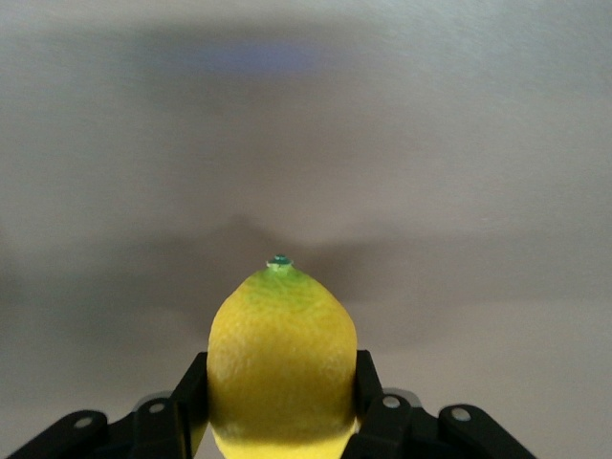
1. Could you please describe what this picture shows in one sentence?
A black two-fingered gripper is holding a yellow lemon with a greenish tip in front of a plain grey surface.
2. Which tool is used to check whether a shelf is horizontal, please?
A spirit level
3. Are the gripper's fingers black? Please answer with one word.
Yes
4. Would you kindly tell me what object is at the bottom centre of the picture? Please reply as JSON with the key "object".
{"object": "lemon"}
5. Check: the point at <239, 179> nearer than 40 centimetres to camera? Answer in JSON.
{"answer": true}
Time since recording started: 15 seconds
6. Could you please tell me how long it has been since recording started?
15 seconds
